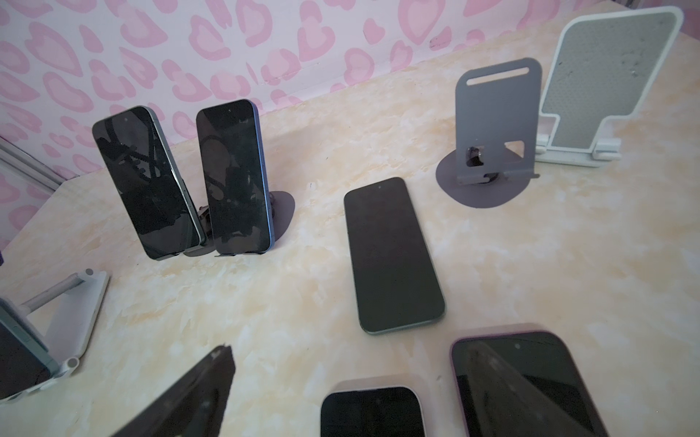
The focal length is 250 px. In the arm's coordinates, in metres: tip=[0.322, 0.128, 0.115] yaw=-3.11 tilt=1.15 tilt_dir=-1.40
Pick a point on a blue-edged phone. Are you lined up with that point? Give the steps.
Blue-edged phone: pixel (229, 122)
Spot straight below the gripper: (389, 387)
Gap right in the picture ≈ -0.123 m
Gap up in the picture ≈ 0.210 m
Picture right, in the arm's axes = (cos(yaw), sin(yaw)) = (cos(-3.11), sin(-3.11)) = (-1.000, -0.032)
Picture up, in the arm's axes = (-sin(yaw), cos(yaw)) = (0.032, -1.000)
Move = gap right · picture right + gap up · picture up = -0.123 · (-1.000, -0.032) + 0.210 · (0.032, -1.000) = (0.130, -0.206) m
Target = tip + move = (0.322, 0.128) + (0.130, -0.206) = (0.452, -0.078) m
Distance to move = √(0.130² + (-0.206)²) = 0.244 m
Lined up (within 0.02 m)? 0.244 ≥ 0.02, so no
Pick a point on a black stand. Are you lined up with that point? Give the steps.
Black stand: pixel (283, 204)
Spot straight below the gripper: (389, 387)
Gap right in the picture ≈ -0.118 m
Gap up in the picture ≈ 0.193 m
Picture right, in the arm's axes = (cos(yaw), sin(yaw)) = (cos(-3.11), sin(-3.11)) = (-1.000, -0.032)
Picture up, in the arm's axes = (-sin(yaw), cos(yaw)) = (0.032, -1.000)
Move = gap right · picture right + gap up · picture up = -0.118 · (-1.000, -0.032) + 0.193 · (0.032, -1.000) = (0.124, -0.189) m
Target = tip + move = (0.322, 0.128) + (0.124, -0.189) = (0.446, -0.061) m
Distance to move = √(0.124² + (-0.189)²) = 0.226 m
Lined up (within 0.02 m)? 0.226 ≥ 0.02, so no
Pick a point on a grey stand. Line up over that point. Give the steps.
Grey stand: pixel (482, 175)
Spot straight below the gripper: (389, 387)
Gap right in the picture ≈ 0.100 m
Gap up in the picture ≈ 0.139 m
Picture right, in the arm's axes = (cos(yaw), sin(yaw)) = (cos(-3.11), sin(-3.11)) = (-1.000, -0.032)
Picture up, in the arm's axes = (-sin(yaw), cos(yaw)) = (0.032, -1.000)
Move = gap right · picture right + gap up · picture up = 0.100 · (-1.000, -0.032) + 0.139 · (0.032, -1.000) = (-0.096, -0.142) m
Target = tip + move = (0.322, 0.128) + (-0.096, -0.142) = (0.226, -0.014) m
Distance to move = √((-0.096)² + (-0.142)²) = 0.171 m
Lined up before moving (within 0.02 m)? 0.171 ≥ 0.02, so no
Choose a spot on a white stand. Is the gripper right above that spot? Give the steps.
White stand: pixel (84, 287)
Spot straight below the gripper: (389, 387)
Gap right in the picture ≈ -0.392 m
Gap up in the picture ≈ 0.117 m
Picture right, in the arm's axes = (cos(yaw), sin(yaw)) = (cos(-3.11), sin(-3.11)) = (-1.000, -0.032)
Picture up, in the arm's axes = (-sin(yaw), cos(yaw)) = (0.032, -1.000)
Move = gap right · picture right + gap up · picture up = -0.392 · (-1.000, -0.032) + 0.117 · (0.032, -1.000) = (0.396, -0.104) m
Target = tip + move = (0.322, 0.128) + (0.396, -0.104) = (0.718, 0.024) m
Distance to move = √(0.396² + (-0.104)²) = 0.409 m
Lined up (within 0.02 m)? 0.409 ≥ 0.02, so no
